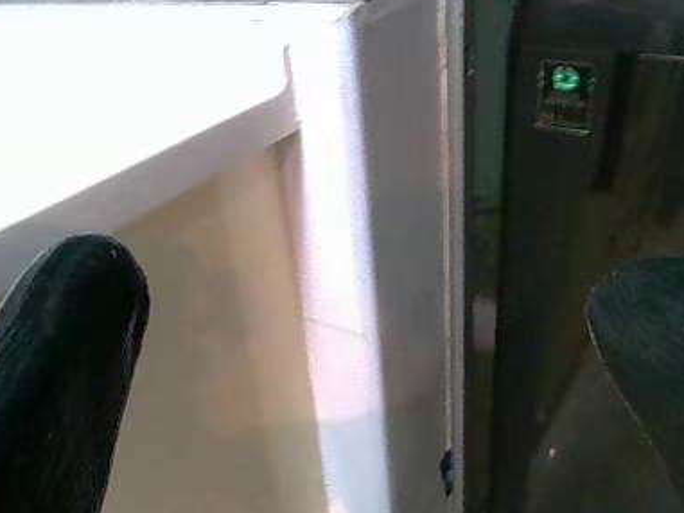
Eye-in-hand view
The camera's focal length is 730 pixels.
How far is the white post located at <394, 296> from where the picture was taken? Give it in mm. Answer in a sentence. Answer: From the lens, the white post located at <394, 296> is about 613 mm away.
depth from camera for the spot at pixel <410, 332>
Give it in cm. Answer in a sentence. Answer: The spot at pixel <410, 332> appears at a camera distance of 64.7 cm.
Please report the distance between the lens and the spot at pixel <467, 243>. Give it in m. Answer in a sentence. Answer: The z-distance from the camera to the spot at pixel <467, 243> is 0.670 m.
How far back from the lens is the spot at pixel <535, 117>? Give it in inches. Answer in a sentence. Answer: Looking through the camera, the spot at pixel <535, 117> is about 23.9 in away.
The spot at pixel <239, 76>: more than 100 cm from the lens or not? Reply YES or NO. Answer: NO.
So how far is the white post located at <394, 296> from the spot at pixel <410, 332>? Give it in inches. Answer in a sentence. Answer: The estimated distance from the spot at pixel <410, 332> to the white post located at <394, 296> is 2.0 in.
